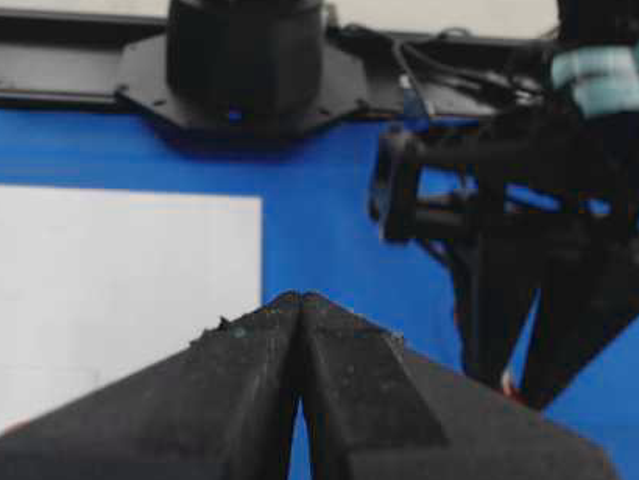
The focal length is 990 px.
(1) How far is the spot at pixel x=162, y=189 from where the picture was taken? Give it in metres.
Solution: I'd say 0.662m.
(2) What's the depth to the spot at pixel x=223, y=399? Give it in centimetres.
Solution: The depth is 7.4cm.
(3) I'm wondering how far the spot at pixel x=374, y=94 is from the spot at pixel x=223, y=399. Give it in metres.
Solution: The distance is about 0.737m.
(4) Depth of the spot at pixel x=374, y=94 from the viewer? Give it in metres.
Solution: 0.799m or so.
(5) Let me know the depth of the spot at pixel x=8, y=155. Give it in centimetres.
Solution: About 67.7cm from the camera.
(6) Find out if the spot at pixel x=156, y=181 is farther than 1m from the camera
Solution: No
